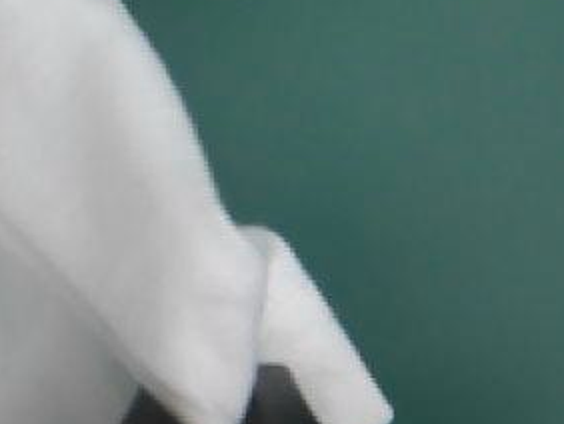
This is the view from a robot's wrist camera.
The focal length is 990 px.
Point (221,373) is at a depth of 11cm.
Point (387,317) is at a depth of 18cm.
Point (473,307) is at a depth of 18cm.
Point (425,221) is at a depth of 18cm.
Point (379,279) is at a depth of 18cm.
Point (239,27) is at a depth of 18cm.
